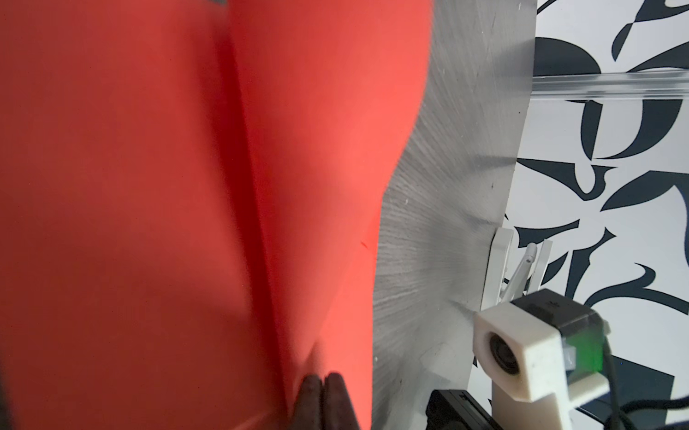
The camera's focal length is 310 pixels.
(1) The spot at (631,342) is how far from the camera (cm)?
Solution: 60.4 centimetres
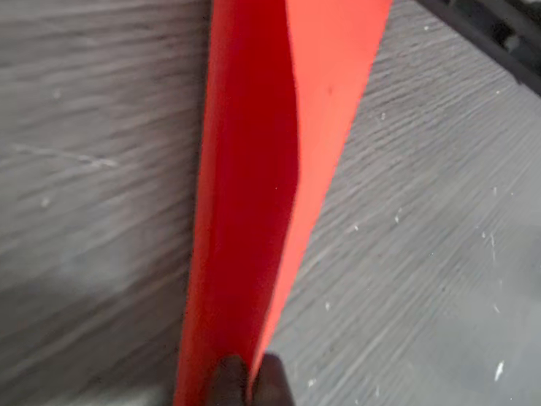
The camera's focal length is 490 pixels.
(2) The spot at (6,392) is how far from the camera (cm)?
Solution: 7.2 centimetres
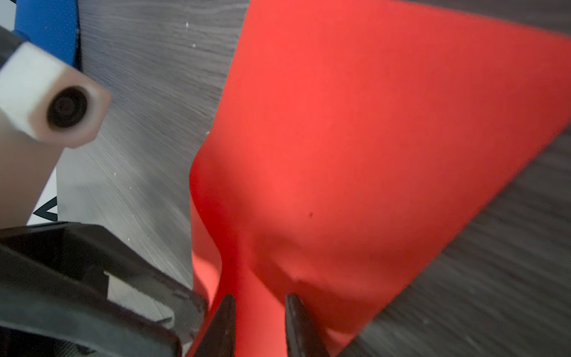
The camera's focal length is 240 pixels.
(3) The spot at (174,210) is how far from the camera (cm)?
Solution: 14.7 centimetres
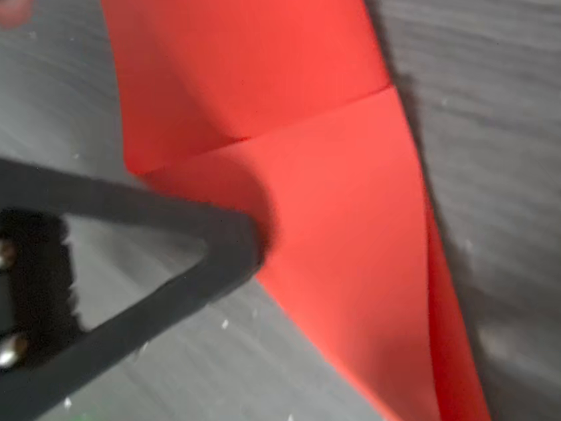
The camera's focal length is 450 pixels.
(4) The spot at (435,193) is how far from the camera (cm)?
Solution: 9.5 centimetres
